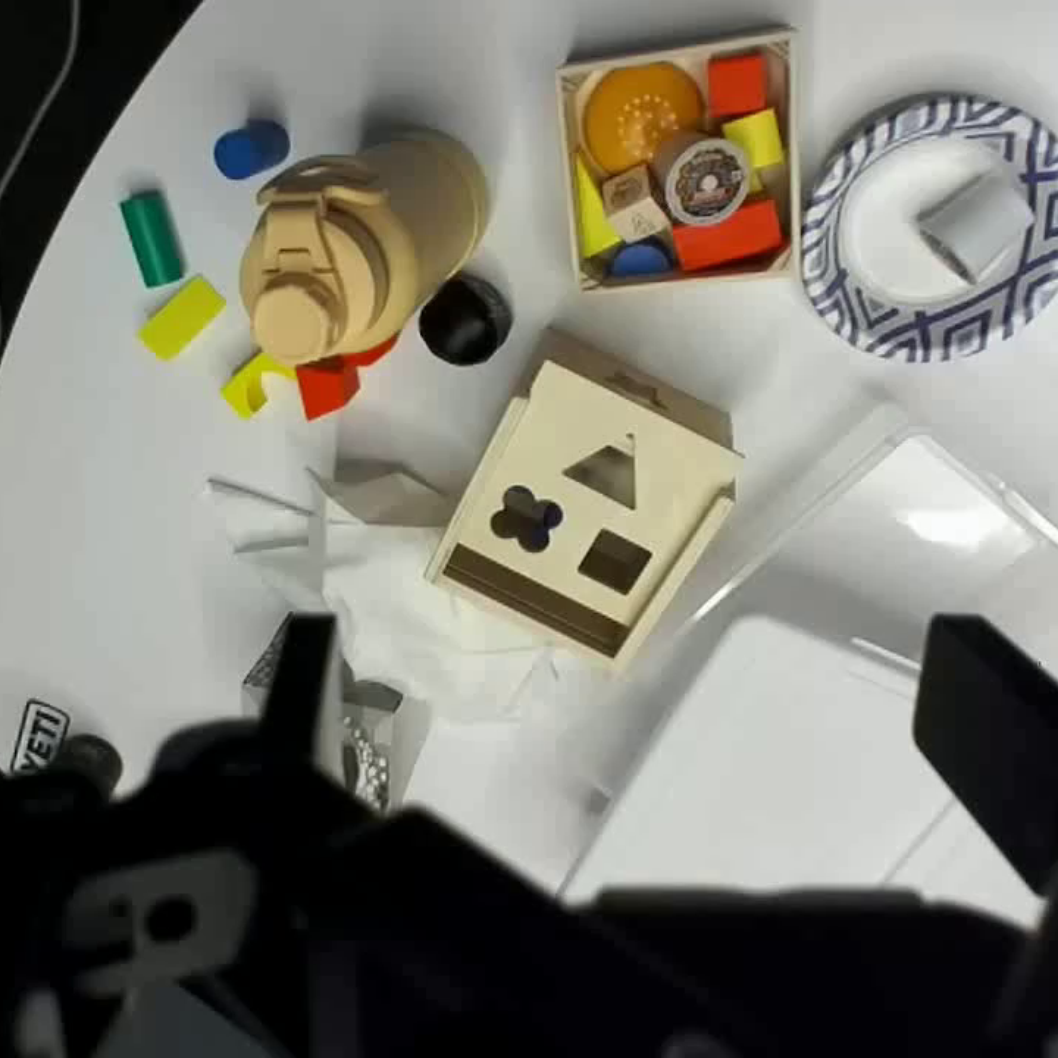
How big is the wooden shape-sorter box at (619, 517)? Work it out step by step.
True span ≈ 14.0 cm
Edges: (486, 451), (698, 557)
Span in pixels = √((698 − 486)² + (557 − 451)²) = 237 px
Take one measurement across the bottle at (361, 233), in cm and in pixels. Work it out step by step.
True span ≈ 9.3 cm
Edges: (340, 156), (389, 337)
Span in pixels = √((389 − 340)² + (337 − 156)²) = 188 px
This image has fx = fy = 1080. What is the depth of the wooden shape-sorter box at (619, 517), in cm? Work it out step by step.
Distance from the camera = focal length × true span ÷ span in pixels = 1080 × 14.0 ÷ 237 = 63.8 cm
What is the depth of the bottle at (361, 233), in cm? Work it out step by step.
Distance from the camera = focal length × true span ÷ span in pixels = 1080 × 9.3 ÷ 188 = 53.4 cm
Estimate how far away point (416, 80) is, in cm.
68.9
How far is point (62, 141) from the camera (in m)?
1.578
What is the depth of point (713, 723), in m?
0.701
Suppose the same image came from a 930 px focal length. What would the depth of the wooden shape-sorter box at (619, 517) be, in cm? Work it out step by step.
Distance from the camera = focal length × true span ÷ span in pixels = 930 × 14.0 ÷ 237 = 54.9 cm
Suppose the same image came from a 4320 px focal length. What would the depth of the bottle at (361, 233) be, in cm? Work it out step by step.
Distance from the camera = focal length × true span ÷ span in pixels = 4320 × 9.3 ÷ 188 = 213.7 cm
